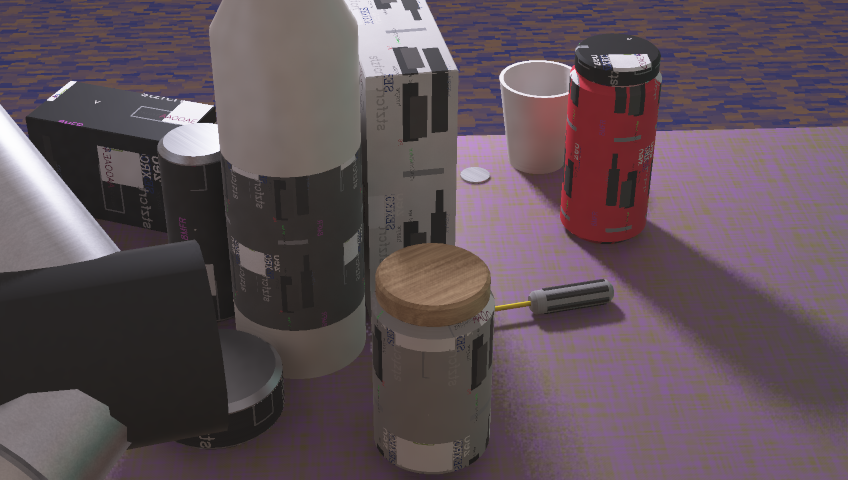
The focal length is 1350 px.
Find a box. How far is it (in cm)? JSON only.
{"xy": [405, 130], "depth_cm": 86.1}
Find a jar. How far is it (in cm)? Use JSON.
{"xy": [610, 137], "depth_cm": 96.9}
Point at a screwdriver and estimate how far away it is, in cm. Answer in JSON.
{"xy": [566, 297], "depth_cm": 94.4}
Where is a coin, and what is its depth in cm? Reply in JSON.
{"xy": [475, 175], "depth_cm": 110.7}
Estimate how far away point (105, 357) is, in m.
0.597
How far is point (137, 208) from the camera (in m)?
1.033
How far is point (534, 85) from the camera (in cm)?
112.5
